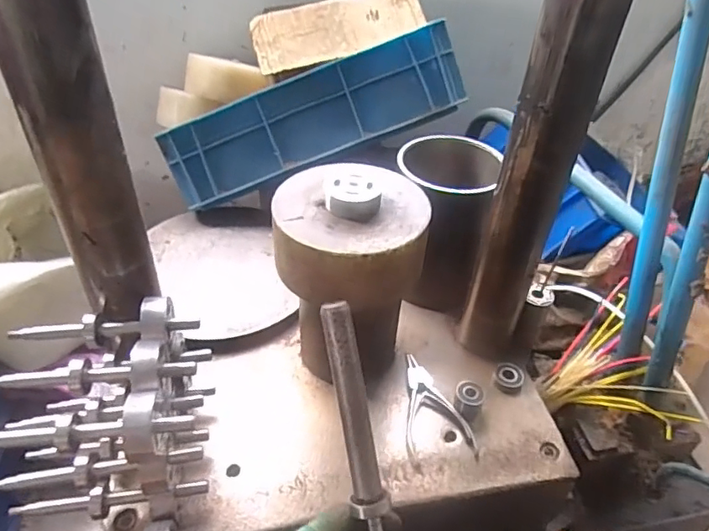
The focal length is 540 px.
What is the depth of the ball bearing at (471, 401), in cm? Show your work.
Opposite edges: (468, 380), (469, 423)
Physical span across the view ≈ 4.6 cm
Apparent span = sqrt((469 - 468)^2 + (423 - 380)^2) = 43 px
Depth = focal length * physical span / apparent span = 540 * 4.6 / 43 = 57.8 cm
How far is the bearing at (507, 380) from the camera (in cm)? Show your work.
Opposite edges: (509, 363), (509, 394)
Physical span across the view ≈ 3.6 cm
Apparent span = 394 - 363 = 31 px
Depth = focal length * physical span / apparent span = 540 * 3.6 / 31 = 62.7 cm
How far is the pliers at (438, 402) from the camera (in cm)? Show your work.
Opposite edges: (405, 355), (416, 463)
Physical span across the view ≈ 11.8 cm
Apparent span = sqrt((416 - 405)^2 + (463 - 355)^2) = 109 px
Depth = focal length * physical span / apparent span = 540 * 11.8 / 109 = 58.5 cm
